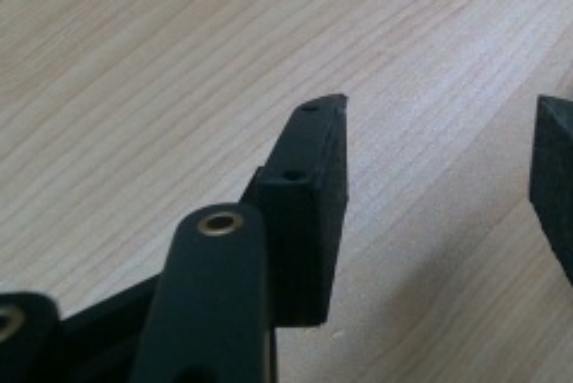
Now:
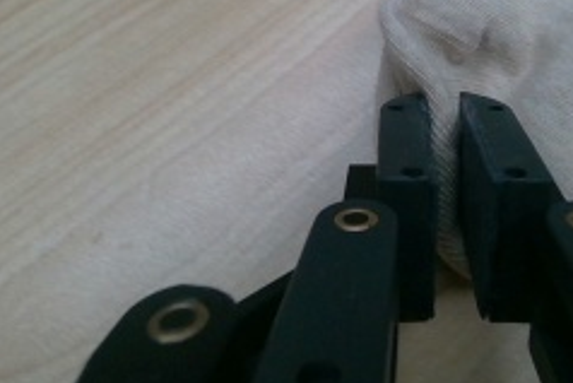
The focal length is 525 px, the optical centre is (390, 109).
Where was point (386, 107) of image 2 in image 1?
on the gripper
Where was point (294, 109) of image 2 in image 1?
[463, 197]
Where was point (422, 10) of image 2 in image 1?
hidden
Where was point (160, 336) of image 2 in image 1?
on the gripper
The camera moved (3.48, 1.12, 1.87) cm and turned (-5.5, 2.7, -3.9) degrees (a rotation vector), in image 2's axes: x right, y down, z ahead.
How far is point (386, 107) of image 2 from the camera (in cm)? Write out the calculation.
In image 1: it moves with the camera, so can't triangulate
Depth ≈ 9.6 cm
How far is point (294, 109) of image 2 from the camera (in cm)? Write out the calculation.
In image 1: (463, 197)
Lens distortion: small
Corrected for the turn = (463, 197) rotated by (5.5, -2.7, 3.9) degrees = (433, 149)
Disparity in x = 433 − 294 = 139 px
Pixels from centre = 433 − 390 = 43 px
Depth = (focal length × move right − pixels from centre × move ahead) / disparity = (525 × 3.48 − 43 × 1.87) / 139 = (1827 − 80.41) / 139 = 1746.59 / 139 = 12.6 cm
